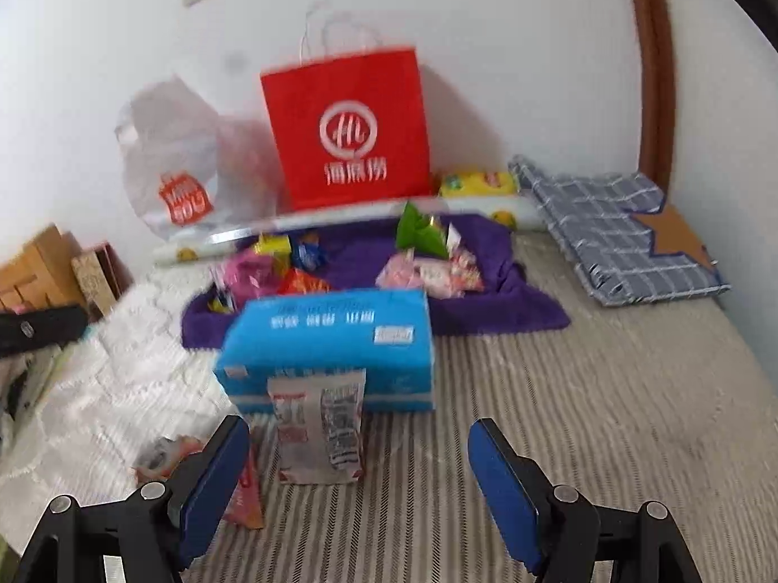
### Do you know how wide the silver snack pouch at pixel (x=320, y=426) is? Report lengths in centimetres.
~5.6 centimetres.

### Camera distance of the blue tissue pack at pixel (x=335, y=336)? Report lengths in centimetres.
~24.2 centimetres.

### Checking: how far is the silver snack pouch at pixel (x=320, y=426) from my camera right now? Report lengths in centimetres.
~21.2 centimetres.

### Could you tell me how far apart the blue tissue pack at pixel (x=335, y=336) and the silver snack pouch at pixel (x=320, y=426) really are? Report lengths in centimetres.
~6.4 centimetres.

